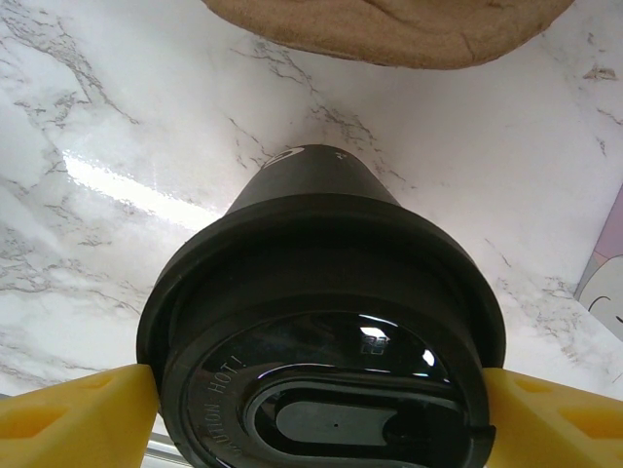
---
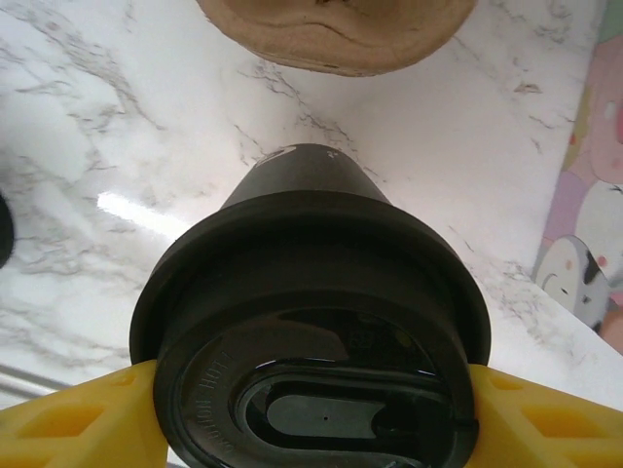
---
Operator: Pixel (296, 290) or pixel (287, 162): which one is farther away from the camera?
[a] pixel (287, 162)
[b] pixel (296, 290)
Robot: a
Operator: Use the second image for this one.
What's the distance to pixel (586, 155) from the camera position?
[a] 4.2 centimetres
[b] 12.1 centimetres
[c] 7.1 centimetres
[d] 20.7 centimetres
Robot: d
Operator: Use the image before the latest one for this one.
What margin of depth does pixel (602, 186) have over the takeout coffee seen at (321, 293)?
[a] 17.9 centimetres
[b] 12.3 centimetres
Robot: b
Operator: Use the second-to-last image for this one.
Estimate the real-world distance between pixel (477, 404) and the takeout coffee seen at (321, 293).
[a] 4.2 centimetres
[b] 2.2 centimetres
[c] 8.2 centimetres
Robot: a
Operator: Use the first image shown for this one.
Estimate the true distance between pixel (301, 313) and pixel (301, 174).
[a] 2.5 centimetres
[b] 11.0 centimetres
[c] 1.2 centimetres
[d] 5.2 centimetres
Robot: d
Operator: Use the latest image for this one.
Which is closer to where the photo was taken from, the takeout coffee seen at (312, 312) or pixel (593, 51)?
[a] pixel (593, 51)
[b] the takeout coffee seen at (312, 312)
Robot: b
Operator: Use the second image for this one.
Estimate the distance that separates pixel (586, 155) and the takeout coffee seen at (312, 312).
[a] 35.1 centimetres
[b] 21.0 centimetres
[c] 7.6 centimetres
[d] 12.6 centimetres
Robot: b
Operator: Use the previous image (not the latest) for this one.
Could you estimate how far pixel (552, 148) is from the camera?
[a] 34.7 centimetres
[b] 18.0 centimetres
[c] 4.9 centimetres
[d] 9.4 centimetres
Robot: b
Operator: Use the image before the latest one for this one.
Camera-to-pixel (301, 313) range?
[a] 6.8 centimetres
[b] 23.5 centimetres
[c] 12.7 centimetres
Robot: a
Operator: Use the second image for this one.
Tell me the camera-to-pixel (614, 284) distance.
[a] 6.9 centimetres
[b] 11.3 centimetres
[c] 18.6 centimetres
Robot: c
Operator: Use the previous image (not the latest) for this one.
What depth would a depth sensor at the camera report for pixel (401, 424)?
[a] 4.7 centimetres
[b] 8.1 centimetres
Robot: b
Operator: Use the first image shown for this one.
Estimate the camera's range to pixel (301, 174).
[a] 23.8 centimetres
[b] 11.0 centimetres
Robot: b
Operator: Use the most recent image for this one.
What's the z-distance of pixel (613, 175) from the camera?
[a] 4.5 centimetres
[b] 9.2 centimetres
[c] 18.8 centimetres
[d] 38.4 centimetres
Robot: c
